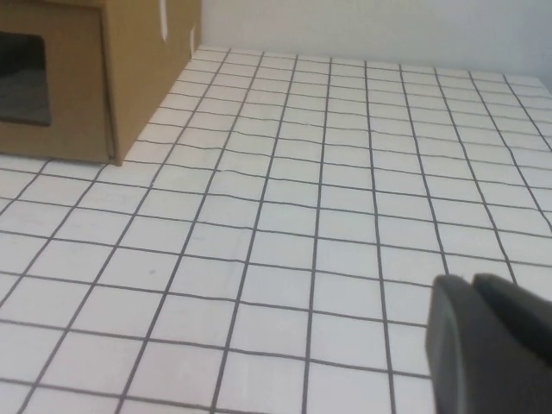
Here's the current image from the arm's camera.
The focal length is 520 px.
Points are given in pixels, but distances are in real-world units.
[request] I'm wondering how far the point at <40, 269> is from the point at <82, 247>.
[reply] Roughly 3.2cm.
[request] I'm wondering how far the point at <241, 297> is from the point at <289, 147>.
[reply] Roughly 21.5cm.
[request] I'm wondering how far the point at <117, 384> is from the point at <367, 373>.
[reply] Roughly 13.8cm.
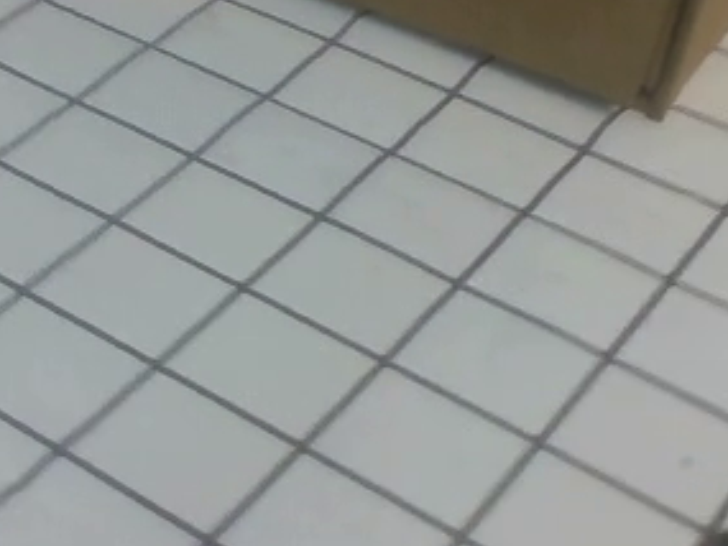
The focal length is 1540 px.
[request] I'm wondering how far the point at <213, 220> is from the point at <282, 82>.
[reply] Roughly 7.5cm.
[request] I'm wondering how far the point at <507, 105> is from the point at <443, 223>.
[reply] Roughly 6.6cm.
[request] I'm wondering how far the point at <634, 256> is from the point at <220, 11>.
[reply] Roughly 17.3cm.
